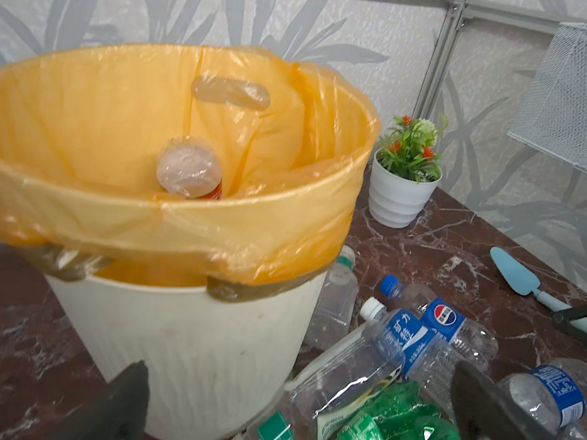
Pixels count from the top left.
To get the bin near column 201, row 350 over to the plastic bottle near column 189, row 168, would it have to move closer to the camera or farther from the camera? Farther.
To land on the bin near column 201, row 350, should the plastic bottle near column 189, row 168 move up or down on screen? Down.
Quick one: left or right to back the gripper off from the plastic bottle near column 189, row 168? Right.
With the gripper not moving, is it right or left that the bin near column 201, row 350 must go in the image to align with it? Right.
